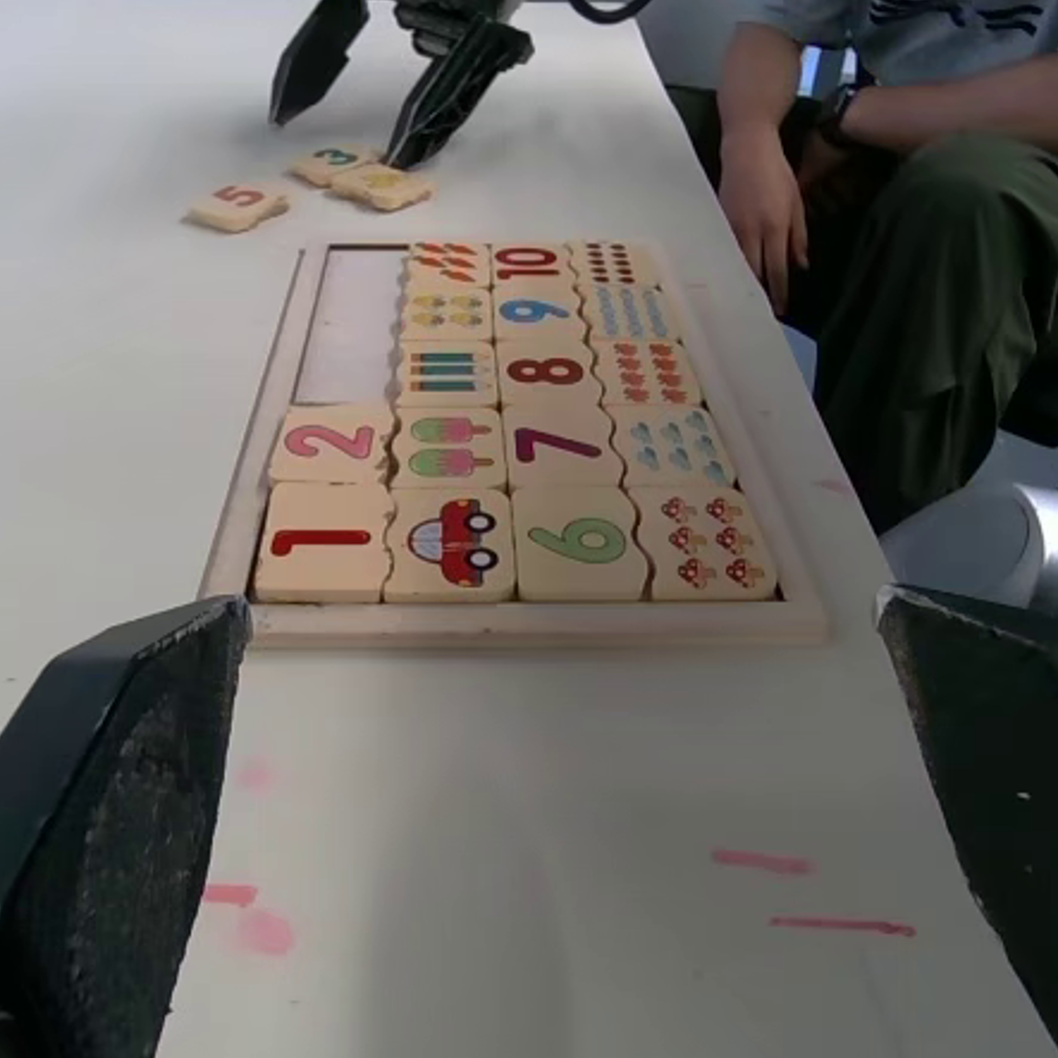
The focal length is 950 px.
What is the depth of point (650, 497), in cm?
23.1
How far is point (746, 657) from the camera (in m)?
0.20
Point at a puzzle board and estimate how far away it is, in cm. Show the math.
Position in the image: (521, 452)
Edge pixels: (244, 443), (753, 443)
Apparent span = 753 - 244 = 509 px
Physical span ≈ 13.5 cm
Depth = focal length · physical span / apparent span = 950 · 13.5 / 509 = 25.2 cm
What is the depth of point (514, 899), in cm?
15.3
